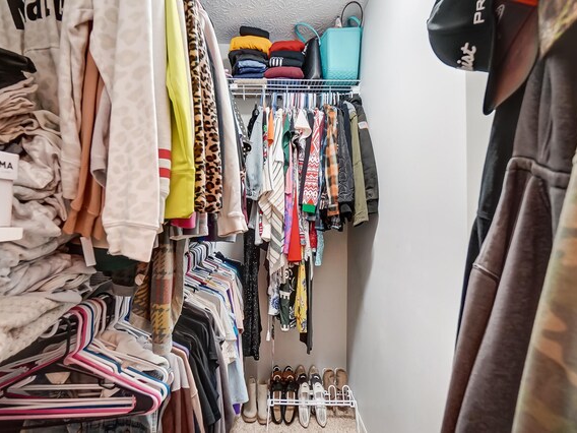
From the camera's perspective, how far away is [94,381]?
0.56m

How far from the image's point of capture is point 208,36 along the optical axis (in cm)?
78

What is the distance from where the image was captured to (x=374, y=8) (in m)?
1.42

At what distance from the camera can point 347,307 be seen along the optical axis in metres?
1.94

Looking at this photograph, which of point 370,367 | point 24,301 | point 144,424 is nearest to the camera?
point 24,301

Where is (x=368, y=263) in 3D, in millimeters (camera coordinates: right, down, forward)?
(431, 255, 1505)

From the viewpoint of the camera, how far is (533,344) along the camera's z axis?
23cm

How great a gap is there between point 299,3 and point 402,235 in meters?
1.42

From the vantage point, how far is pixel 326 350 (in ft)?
6.46

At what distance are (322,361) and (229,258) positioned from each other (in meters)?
0.98

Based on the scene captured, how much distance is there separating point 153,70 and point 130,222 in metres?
0.28

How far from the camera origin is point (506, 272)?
30cm

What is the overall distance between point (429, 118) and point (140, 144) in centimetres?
81

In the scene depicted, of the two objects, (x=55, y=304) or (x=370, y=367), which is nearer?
(x=55, y=304)

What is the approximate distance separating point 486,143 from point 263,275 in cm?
156

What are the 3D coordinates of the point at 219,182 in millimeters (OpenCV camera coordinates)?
(-161, -80, 661)

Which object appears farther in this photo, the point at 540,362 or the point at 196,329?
the point at 196,329

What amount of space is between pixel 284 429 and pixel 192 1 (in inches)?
78.1

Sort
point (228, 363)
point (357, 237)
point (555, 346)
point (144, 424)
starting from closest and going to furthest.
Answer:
1. point (555, 346)
2. point (144, 424)
3. point (228, 363)
4. point (357, 237)

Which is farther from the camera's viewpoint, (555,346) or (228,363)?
(228,363)

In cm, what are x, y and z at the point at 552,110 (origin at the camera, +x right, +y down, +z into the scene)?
(28, -11, 30)

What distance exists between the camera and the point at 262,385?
1.83m

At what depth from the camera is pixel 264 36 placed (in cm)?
176
